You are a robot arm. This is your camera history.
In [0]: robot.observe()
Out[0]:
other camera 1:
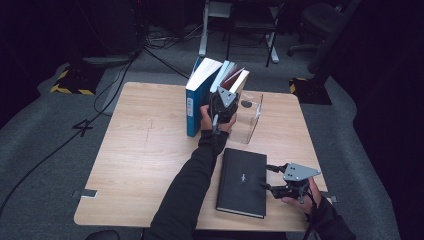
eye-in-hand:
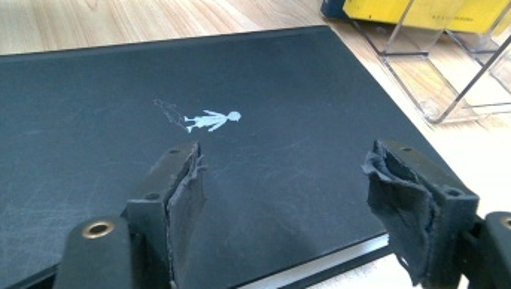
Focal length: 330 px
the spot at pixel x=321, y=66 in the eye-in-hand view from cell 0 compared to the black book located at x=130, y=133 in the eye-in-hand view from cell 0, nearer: the black book located at x=130, y=133 in the eye-in-hand view from cell 0
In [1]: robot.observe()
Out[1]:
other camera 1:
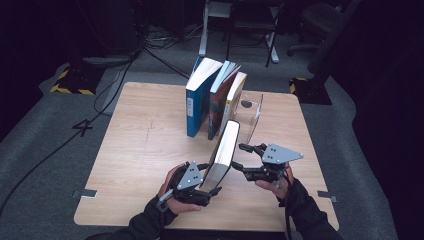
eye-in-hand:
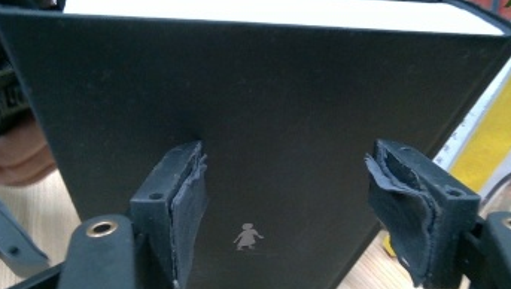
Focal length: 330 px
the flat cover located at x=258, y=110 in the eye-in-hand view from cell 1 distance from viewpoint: 0.101 metres
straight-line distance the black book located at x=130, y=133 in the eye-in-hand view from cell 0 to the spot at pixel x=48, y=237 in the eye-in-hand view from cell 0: 0.052 metres
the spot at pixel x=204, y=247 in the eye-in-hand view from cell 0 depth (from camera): 0.120 metres
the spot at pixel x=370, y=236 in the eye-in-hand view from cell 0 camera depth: 0.130 metres
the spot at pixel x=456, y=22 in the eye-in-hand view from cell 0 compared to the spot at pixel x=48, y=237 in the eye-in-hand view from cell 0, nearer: the spot at pixel x=48, y=237 in the eye-in-hand view from cell 0
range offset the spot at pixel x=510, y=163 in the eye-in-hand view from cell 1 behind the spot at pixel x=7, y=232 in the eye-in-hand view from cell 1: 0.094 metres
